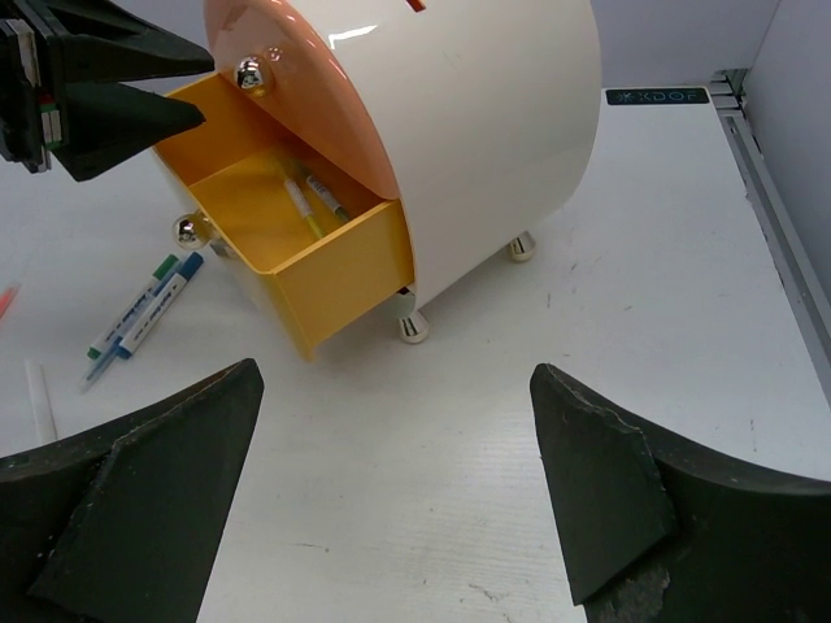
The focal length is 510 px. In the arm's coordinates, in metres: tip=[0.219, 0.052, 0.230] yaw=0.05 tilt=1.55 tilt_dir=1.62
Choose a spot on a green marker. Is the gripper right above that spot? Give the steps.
Green marker: at (127, 316)
Going straight down, the gripper lands at: (450, 559)
Gap right in the picture ~ -0.289 m
Gap up in the picture ~ 0.210 m
Picture right, in the arm's axes = (cos(yaw), sin(yaw)) = (cos(0.05), sin(0.05)) = (0.999, 0.050)
Picture up, in the arm's axes = (-sin(yaw), cos(yaw)) = (-0.050, 0.999)
Move = gap right * picture right + gap up * picture up = -0.289 * (0.999, 0.050) + 0.210 * (-0.050, 0.999) = (-0.299, 0.195) m
Goal = tip + move = (0.219, 0.052) + (-0.299, 0.195) = (-0.080, 0.247) m
Length of the move = sqrt((-0.299)**2 + 0.195**2) = 0.357 m
Lined up (within 0.02 m)? 0.357 >= 0.02, so no
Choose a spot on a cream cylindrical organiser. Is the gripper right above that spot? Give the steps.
Cream cylindrical organiser: at (495, 130)
Going straight down, the gripper lands at: (450, 559)
Gap right in the picture ~ 0.046 m
Gap up in the picture ~ 0.178 m
Picture right, in the arm's axes = (cos(yaw), sin(yaw)) = (cos(0.05), sin(0.05)) = (0.999, 0.050)
Picture up, in the arm's axes = (-sin(yaw), cos(yaw)) = (-0.050, 0.999)
Move = gap right * picture right + gap up * picture up = 0.046 * (0.999, 0.050) + 0.178 * (-0.050, 0.999) = (0.037, 0.180) m
Goal = tip + move = (0.219, 0.052) + (0.037, 0.180) = (0.256, 0.232) m
Length of the move = sqrt(0.037**2 + 0.180**2) = 0.184 m
Lined up (within 0.02 m)? 0.184 >= 0.02, so no
